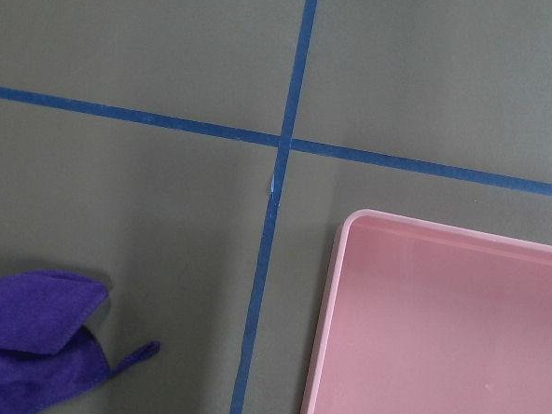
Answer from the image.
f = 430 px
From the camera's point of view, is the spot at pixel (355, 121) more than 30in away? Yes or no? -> no
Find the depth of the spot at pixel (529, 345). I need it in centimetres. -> Looks like 36.2cm.
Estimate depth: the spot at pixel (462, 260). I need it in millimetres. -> The depth is 363mm.
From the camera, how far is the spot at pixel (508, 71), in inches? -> Approximately 14.4in.
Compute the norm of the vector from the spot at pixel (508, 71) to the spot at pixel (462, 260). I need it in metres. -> My estimate is 0.167m.
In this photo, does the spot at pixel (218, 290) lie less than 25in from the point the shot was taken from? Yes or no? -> yes
